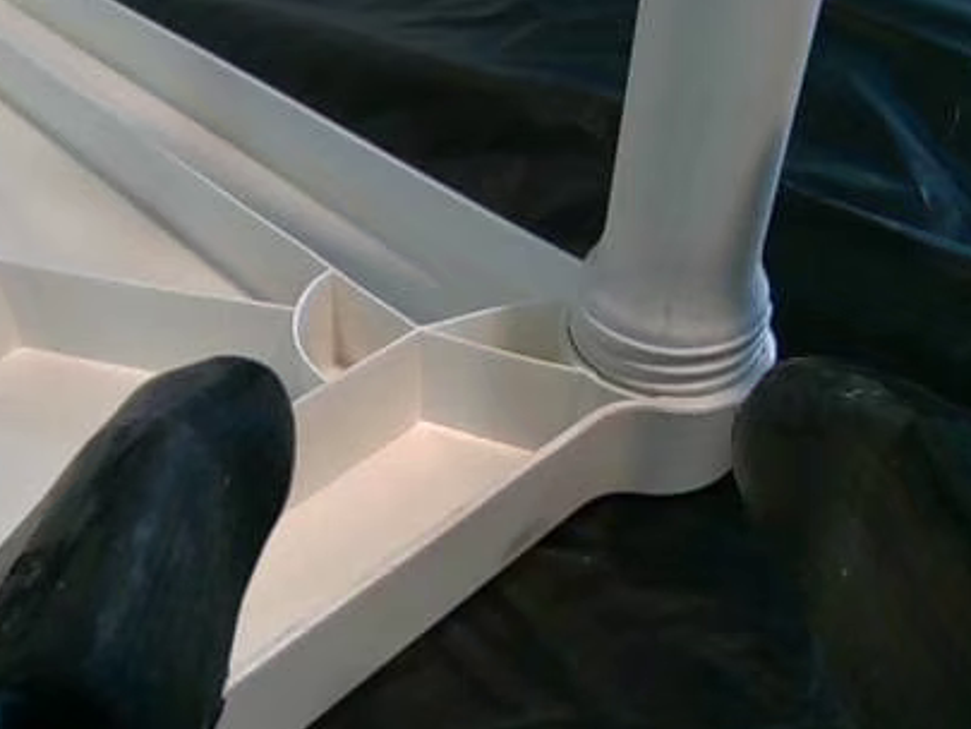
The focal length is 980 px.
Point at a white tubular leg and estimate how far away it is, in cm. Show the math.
Pixel: (672, 315)
Endpoints: (635, 54), (800, 83)
Apparent size = √((800 − 635)² + (83 − 54)²) = 168 px
Real size ≈ 3.6 cm
Depth = focal length × real size / apparent size = 980 × 3.6 / 168 = 21.0 cm
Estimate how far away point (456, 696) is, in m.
0.199
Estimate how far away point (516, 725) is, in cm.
19.4
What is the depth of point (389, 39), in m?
0.464
